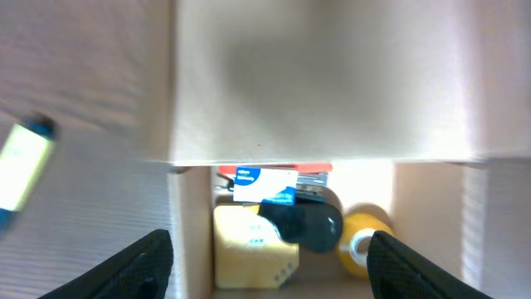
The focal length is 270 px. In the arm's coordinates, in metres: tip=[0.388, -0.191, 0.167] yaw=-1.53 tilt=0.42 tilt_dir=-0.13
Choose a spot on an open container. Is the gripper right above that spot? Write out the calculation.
Open container: pixel (189, 237)
Where the gripper would land: (254, 182)
Offset right in the picture ≈ -0.046 m
Offset up in the picture ≈ -0.032 m
Picture right, in the arm's axes = (cos(yaw), sin(yaw)) = (cos(-1.53), sin(-1.53)) = (0.041, -0.999)
Picture up, in the arm's axes = (-sin(yaw), cos(yaw)) = (0.999, 0.041)
Move = offset right * picture right + offset up * picture up = -0.046 * (0.041, -0.999) + (-0.032) * (0.999, 0.041) = (-0.034, 0.045) m
Goal = tip + move = (0.388, -0.191) + (-0.034, 0.045) = (0.354, -0.146) m
Length of the move = sqrt((-0.034)^2 + 0.045^2) = 0.056 m
Lined up (within 0.02 m)? 0.056 >= 0.02, so no
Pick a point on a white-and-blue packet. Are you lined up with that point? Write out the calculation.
White-and-blue packet: pixel (261, 184)
Where the gripper would land: (254, 182)
Offset right in the picture ≈ 0.006 m
Offset up in the picture ≈ -0.002 m
Picture right, in the arm's axes = (cos(yaw), sin(yaw)) = (cos(-1.53), sin(-1.53)) = (0.041, -0.999)
Picture up, in the arm's axes = (-sin(yaw), cos(yaw)) = (0.999, 0.041)
Move = offset right * picture right + offset up * picture up = 0.006 * (0.041, -0.999) + (-0.002) * (0.999, 0.041) = (-0.002, -0.006) m
Goal = tip + move = (0.388, -0.191) + (-0.002, -0.006) = (0.386, -0.197) m
Length of the move = sqrt((-0.002)^2 + (-0.006)^2) = 0.006 m
Lined up (within 0.02 m)? 0.006 < 0.02, so yes
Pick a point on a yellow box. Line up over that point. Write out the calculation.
Yellow box: pixel (242, 248)
Where the gripper would land: (254, 182)
Offset right in the picture ≈ -0.011 m
Offset up in the picture ≈ -0.068 m
Picture right, in the arm's axes = (cos(yaw), sin(yaw)) = (cos(-1.53), sin(-1.53)) = (0.041, -0.999)
Picture up, in the arm's axes = (-sin(yaw), cos(yaw)) = (0.999, 0.041)
Move = offset right * picture right + offset up * picture up = -0.011 * (0.041, -0.999) + (-0.068) * (0.999, 0.041) = (-0.068, 0.008) m
Goal = tip + move = (0.388, -0.191) + (-0.068, 0.008) = (0.320, -0.183) m
Length of the move = sqrt((-0.068)^2 + 0.008^2) = 0.068 m
Already lined up (within 0.02 m)? 0.068 >= 0.02, so no
